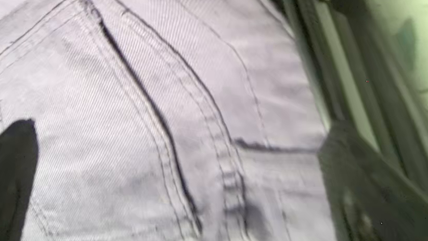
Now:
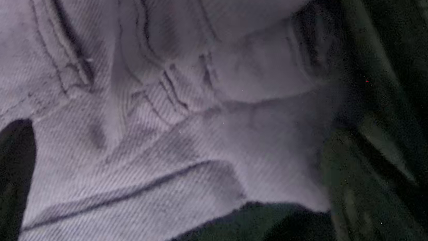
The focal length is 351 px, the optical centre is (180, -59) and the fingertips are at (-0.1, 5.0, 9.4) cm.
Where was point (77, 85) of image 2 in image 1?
[191, 235]
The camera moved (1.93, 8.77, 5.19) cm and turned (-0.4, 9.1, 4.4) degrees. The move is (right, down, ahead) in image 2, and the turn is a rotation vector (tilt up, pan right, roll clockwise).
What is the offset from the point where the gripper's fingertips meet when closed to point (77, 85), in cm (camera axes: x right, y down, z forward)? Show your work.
Match in image 1: (191, 235)
Lens distortion: small, but non-square pixels can throw off triangulation
Estimated depth ≈ 12.1 cm
Right of the camera ≈ -3.5 cm
Down from the camera ≈ 4.7 cm
Offset = (right, down, depth) − fingertips = (-3.5, 4.7, 12.1) − (-0.1, 5.0, 9.4) = (-3.4, -0.3, 2.7) cm
Between the fingers? no
